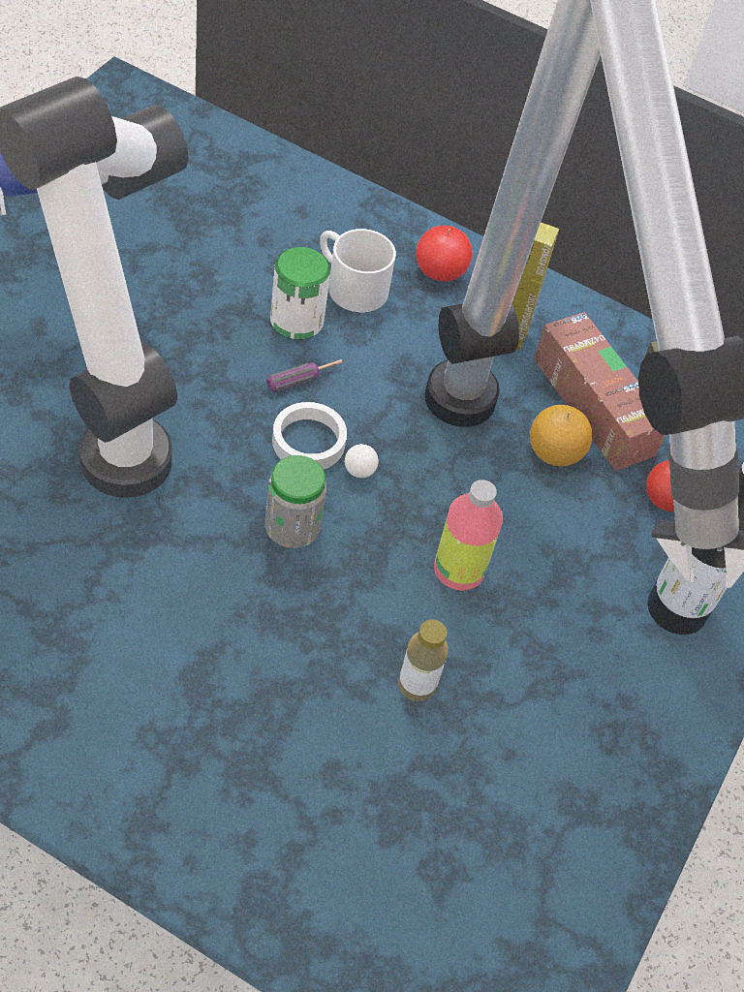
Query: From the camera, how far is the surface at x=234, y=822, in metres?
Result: About 1.48 m.
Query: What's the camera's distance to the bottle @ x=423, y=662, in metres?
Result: Its depth is about 1.52 m.
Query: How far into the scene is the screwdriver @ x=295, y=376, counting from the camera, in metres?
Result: Its depth is about 1.83 m.
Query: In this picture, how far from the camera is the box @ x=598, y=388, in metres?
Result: 1.81 m, roughly.
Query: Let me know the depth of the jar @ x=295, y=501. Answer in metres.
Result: Depth: 1.62 m.
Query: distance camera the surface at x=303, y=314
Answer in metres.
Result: About 1.85 m from the camera.
